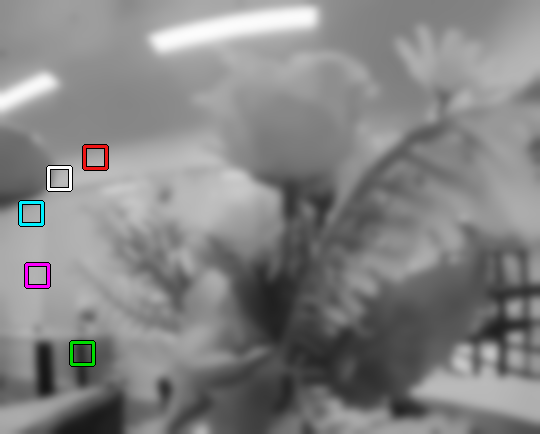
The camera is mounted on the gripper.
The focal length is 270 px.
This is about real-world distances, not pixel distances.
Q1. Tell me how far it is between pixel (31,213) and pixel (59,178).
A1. The direct distance between pixel (31,213) and pixel (59,178) works out to 0.62 m.

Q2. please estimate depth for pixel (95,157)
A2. The range from the camera to pixel (95,157) is 3.01 m.

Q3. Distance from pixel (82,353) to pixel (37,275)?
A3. The actual distance between pixel (37,275) and pixel (82,353) is close to 1.36 m.

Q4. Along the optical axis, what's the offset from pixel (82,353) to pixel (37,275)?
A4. Subtracting the depth of pixel (82,353) from that of pixel (37,275) gives 0.56 m.

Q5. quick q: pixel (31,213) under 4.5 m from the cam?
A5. yes

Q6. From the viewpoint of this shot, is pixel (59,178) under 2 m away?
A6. no

